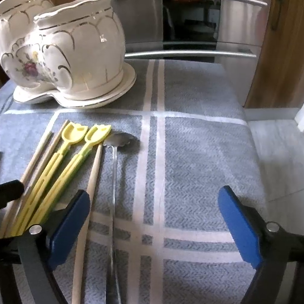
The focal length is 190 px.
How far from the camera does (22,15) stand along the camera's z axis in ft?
0.371

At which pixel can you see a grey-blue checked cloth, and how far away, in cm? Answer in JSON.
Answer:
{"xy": [199, 153], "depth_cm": 15.5}

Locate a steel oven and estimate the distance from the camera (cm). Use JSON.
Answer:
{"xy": [191, 18], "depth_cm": 45.9}

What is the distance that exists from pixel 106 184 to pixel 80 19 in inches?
5.39

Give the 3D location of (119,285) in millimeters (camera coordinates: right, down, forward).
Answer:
(-21, 86, 95)

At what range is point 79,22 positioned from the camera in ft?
0.373

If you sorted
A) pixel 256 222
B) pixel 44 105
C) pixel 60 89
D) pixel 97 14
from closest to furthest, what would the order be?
pixel 256 222 < pixel 97 14 < pixel 60 89 < pixel 44 105

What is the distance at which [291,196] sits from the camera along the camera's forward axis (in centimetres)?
61.3

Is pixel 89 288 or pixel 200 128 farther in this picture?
pixel 200 128

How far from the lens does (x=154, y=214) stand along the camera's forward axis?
0.126m

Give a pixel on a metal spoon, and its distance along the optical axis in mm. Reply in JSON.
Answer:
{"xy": [124, 140], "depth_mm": 163}

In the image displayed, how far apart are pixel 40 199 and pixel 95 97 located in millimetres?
111

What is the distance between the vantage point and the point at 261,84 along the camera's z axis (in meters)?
0.676

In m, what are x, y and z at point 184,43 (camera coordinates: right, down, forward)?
(0.106, -0.358, 0.533)

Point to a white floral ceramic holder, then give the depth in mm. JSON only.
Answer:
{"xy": [58, 48], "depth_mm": 122}

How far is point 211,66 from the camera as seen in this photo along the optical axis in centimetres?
24.7

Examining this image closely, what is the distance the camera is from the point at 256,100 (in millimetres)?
753

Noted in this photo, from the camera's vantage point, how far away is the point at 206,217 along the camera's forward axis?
12.1 centimetres

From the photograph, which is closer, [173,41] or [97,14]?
[97,14]

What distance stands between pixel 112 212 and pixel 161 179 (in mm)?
44

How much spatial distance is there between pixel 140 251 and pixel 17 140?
0.608ft
